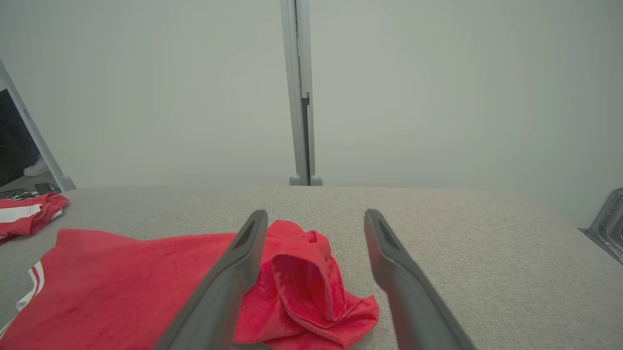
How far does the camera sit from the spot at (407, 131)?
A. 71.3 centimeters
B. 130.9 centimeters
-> A
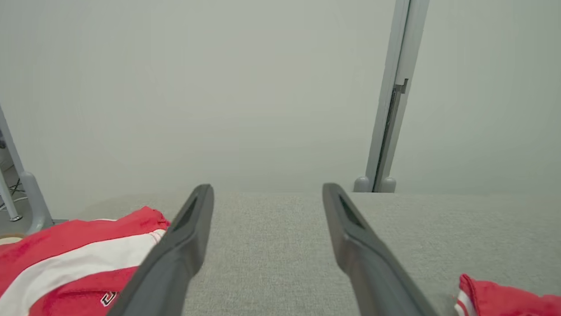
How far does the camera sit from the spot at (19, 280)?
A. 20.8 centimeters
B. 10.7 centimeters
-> A
